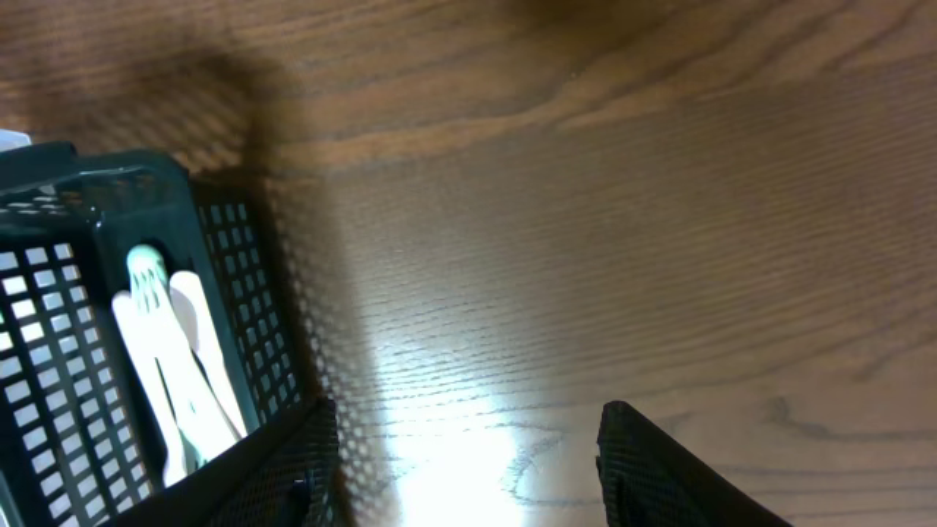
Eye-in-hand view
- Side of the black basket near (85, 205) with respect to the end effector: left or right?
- Left
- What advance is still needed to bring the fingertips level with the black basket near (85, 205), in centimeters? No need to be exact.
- About 16 centimeters
